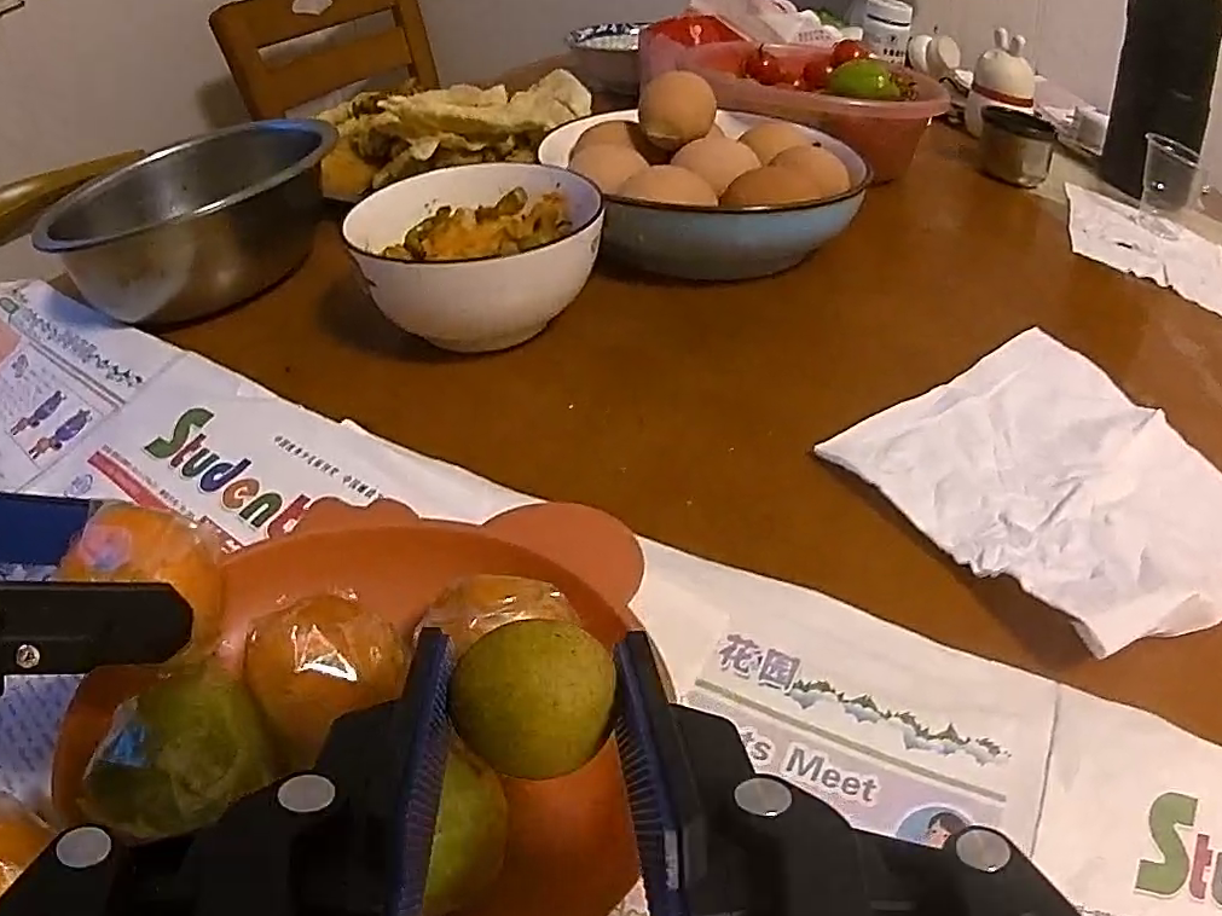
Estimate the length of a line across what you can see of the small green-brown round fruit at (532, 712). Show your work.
True span ≈ 2.4 cm
Edges: (532, 621), (532, 777)
Span in the image = 777 − 621 = 156 px
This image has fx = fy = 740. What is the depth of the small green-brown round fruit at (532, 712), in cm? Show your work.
Distance from the camera = focal length × true span / span in the image = 740 × 2.4 / 156 = 11.4 cm
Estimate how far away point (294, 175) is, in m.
0.340
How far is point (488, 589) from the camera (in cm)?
17.4
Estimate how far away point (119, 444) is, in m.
0.288
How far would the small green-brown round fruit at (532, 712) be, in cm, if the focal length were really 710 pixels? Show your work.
Distance from the camera = focal length × true span / span in the image = 710 × 2.4 / 156 = 10.9 cm
